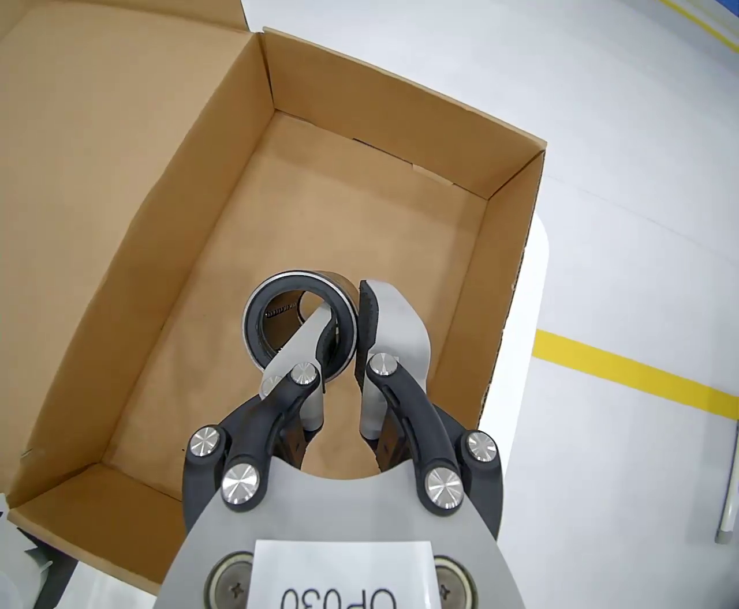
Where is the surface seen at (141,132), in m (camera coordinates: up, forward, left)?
(0.101, 0.158, 0.120)

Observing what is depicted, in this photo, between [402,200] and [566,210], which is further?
[566,210]

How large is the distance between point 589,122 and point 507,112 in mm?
381

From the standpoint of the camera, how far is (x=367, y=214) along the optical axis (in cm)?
22.6

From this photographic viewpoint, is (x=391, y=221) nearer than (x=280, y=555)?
No

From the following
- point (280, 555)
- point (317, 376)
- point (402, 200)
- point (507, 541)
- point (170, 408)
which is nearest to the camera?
point (280, 555)

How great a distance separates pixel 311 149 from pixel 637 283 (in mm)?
1269

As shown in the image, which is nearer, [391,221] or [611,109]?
[391,221]

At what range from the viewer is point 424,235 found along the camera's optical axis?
227 millimetres

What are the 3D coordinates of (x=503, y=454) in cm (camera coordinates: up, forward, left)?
(-12.2, 22.1, -12.5)

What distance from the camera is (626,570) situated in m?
0.755

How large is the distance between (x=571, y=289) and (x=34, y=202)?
1.188 meters

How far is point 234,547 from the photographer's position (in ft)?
0.173

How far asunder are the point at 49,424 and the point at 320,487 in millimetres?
177

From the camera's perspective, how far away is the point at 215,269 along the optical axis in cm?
21.0

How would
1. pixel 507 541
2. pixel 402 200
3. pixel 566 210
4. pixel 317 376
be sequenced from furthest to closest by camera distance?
pixel 566 210
pixel 507 541
pixel 402 200
pixel 317 376

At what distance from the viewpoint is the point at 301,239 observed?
219 mm

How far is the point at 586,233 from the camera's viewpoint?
3.040ft

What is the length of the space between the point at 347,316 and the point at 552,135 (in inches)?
54.35

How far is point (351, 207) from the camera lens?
0.226 metres

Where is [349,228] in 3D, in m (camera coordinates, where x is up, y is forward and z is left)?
(0.060, 0.223, 0.002)

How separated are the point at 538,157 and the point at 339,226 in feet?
0.507

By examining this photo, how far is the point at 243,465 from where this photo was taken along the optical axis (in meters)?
0.062
